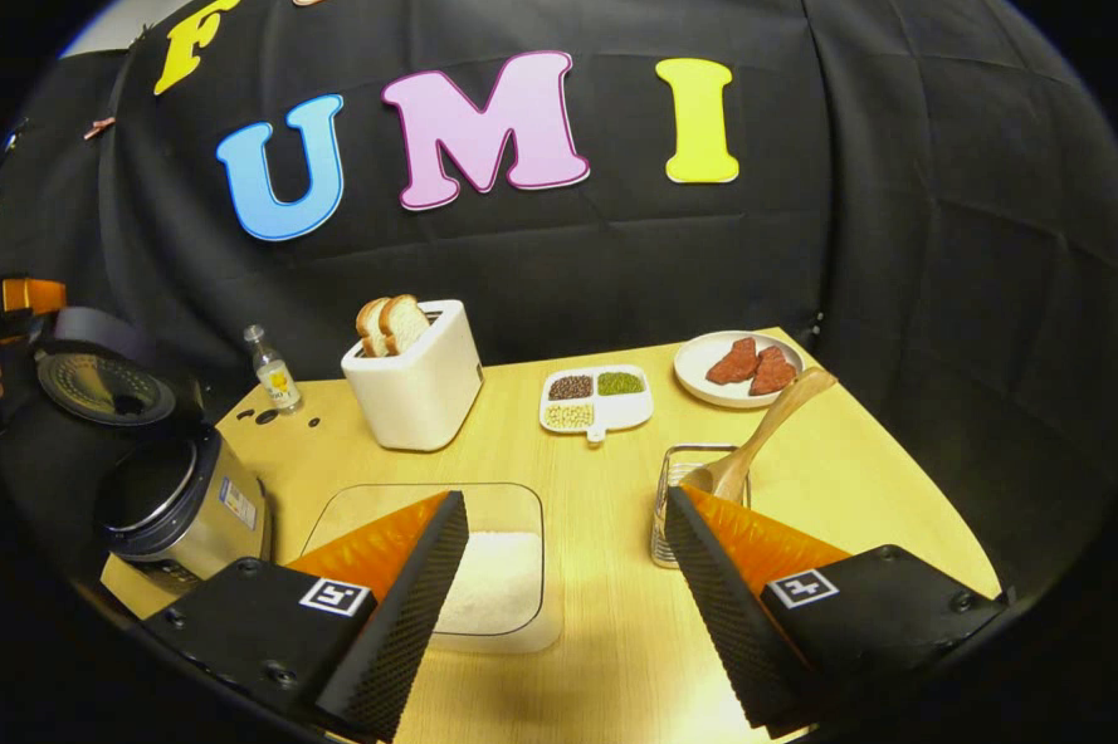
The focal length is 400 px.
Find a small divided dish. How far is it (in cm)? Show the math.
Pixel: (577, 411)
Edge pixels: (539, 411), (651, 399)
Apparent span = √((651 - 539)² + (411 - 399)²) = 113 px
True span ≈ 15.7 cm
Depth = focal length × true span / apparent span = 400 × 15.7 / 113 = 55.6 cm
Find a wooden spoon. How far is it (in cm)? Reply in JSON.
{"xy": [717, 476], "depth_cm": 27.6}
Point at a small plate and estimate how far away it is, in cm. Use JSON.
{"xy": [706, 348], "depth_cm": 62.6}
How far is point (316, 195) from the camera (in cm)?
63.6
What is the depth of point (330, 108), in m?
0.58
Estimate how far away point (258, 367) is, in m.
0.56
